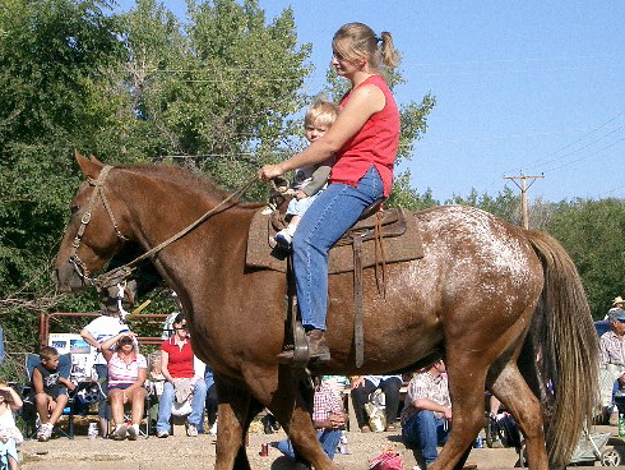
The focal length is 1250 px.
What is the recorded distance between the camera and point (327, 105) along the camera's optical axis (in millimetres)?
9720

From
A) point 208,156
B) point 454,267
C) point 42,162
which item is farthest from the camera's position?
point 208,156

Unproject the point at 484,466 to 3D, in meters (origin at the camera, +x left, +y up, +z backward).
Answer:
(-2.30, -3.10, -16.81)

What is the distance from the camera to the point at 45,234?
34053 millimetres

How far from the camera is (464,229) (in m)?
8.97

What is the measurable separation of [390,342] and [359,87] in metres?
1.81

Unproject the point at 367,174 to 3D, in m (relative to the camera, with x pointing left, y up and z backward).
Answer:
(-0.39, 0.43, -8.84)

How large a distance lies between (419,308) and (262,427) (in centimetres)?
1224

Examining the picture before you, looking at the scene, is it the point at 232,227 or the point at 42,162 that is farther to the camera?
the point at 42,162

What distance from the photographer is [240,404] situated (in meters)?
9.32

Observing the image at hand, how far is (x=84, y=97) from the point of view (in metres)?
35.2

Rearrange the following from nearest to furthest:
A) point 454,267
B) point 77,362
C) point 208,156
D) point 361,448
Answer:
1. point 454,267
2. point 361,448
3. point 77,362
4. point 208,156

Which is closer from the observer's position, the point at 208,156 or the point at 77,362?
the point at 77,362

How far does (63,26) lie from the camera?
110 feet

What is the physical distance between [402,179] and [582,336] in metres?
52.0

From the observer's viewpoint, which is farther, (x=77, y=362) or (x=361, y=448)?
(x=77, y=362)

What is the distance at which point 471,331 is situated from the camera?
8.79m

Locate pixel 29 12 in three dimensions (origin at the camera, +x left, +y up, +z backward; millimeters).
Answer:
(7720, 6082, -34173)

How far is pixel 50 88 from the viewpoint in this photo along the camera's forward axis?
110ft

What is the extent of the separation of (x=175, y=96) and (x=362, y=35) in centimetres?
5154

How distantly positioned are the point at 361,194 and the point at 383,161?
0.33 metres

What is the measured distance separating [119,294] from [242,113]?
4763cm

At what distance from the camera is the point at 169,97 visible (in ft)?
197
